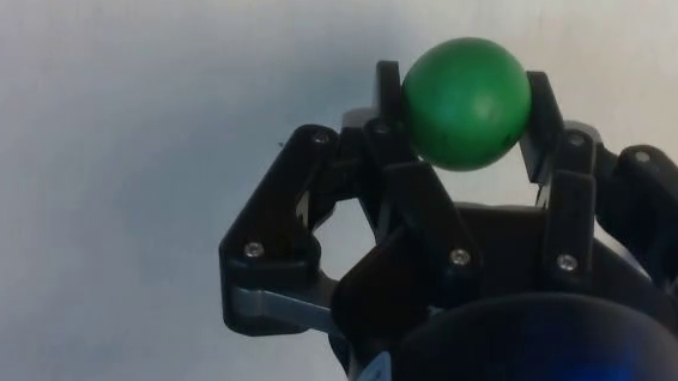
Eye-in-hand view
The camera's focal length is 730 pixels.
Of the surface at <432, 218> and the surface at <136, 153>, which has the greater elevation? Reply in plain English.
Of the surface at <432, 218> and the surface at <136, 153>, the surface at <432, 218> is higher.
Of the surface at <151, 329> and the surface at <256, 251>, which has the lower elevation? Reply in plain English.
The one that's lower is the surface at <151, 329>.
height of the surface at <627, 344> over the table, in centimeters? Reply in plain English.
Measured up from the table, the surface at <627, 344> is at 22.5 centimeters.
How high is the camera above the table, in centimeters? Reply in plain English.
The camera is 30.5 centimeters above the table.
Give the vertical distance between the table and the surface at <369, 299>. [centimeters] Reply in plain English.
The surface at <369, 299> is 19.9 centimeters above the table.
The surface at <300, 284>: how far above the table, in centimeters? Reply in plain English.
Measured up from the table, the surface at <300, 284> is at 18.5 centimeters.
